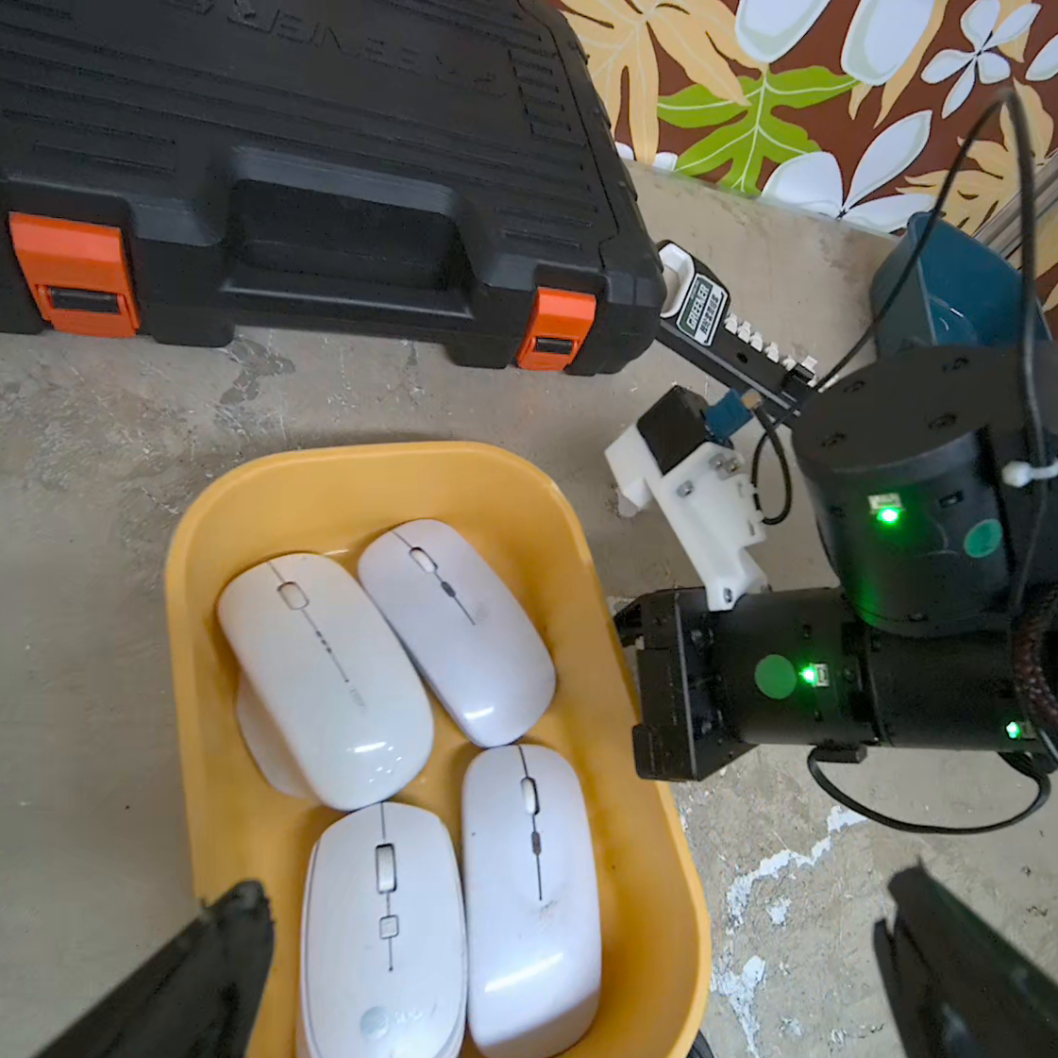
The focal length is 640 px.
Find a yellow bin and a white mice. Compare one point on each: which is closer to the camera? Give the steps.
Yellow bin: pixel (306, 501), depth ≈ 27.1 cm
White mice: pixel (526, 835), depth ≈ 24.6 cm
Comparison: 24.6 < 27.1
Closer to the camera: white mice
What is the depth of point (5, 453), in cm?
27.3
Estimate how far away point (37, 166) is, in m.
0.247
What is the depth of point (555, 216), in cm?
36.3
